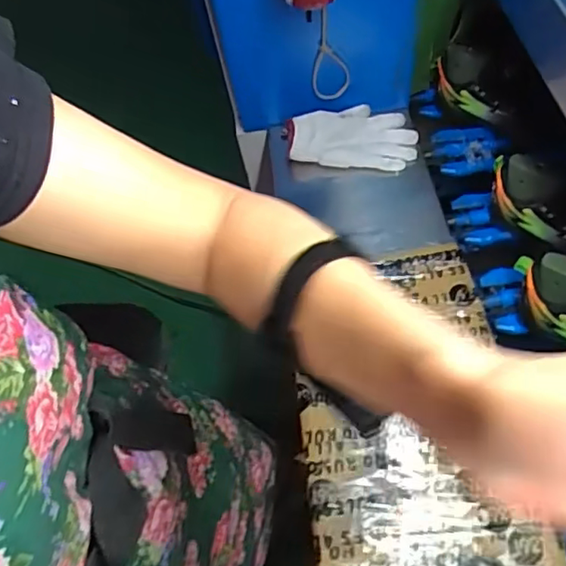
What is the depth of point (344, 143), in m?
0.892
